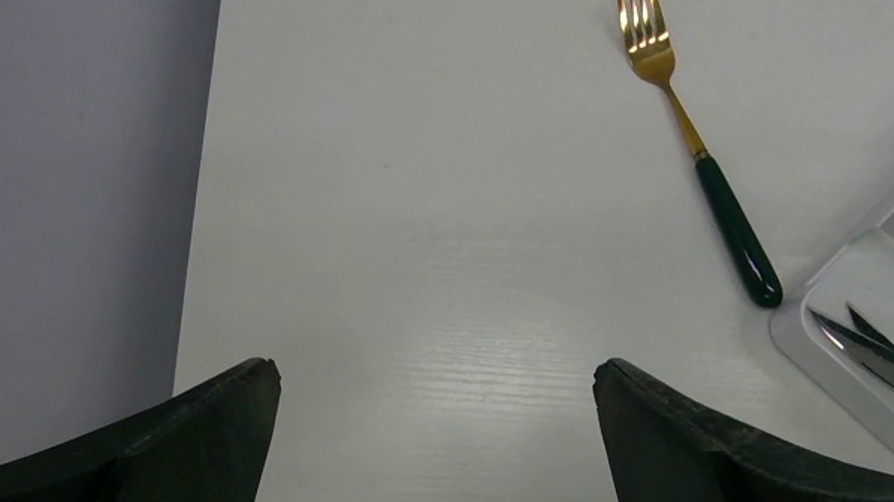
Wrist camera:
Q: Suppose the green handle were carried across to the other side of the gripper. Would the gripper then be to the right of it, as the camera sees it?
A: yes
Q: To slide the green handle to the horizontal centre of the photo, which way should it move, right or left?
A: left
